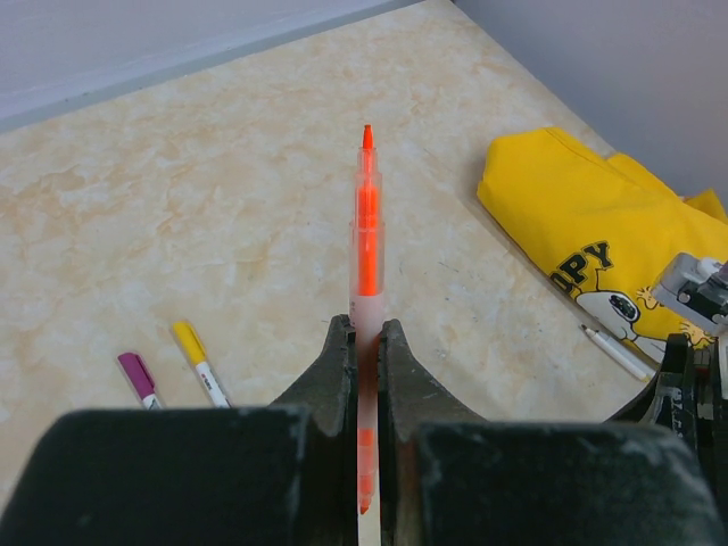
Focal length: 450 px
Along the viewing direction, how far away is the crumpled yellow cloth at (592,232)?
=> Roughly 0.486 meters.
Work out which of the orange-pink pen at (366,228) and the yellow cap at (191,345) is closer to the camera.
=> The orange-pink pen.
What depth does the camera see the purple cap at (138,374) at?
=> Roughly 0.355 meters.
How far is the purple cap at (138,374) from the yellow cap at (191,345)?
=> Roughly 0.046 meters.
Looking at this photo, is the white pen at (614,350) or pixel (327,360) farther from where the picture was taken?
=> The white pen at (614,350).
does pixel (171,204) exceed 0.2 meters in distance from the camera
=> Yep.
